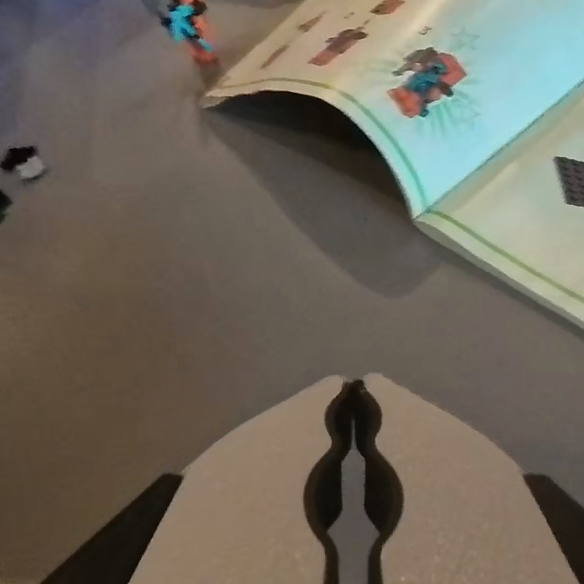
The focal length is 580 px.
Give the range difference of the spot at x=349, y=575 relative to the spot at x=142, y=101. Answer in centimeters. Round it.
Looks like -23 cm.
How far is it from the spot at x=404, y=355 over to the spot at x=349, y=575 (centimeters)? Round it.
Estimated: 9 cm.
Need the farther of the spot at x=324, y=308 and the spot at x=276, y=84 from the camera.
The spot at x=276, y=84, it's more distant.
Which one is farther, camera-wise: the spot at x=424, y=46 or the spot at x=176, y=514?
I'd go with the spot at x=424, y=46.
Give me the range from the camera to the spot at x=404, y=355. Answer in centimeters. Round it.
Roughly 22 cm from the viewpoint.
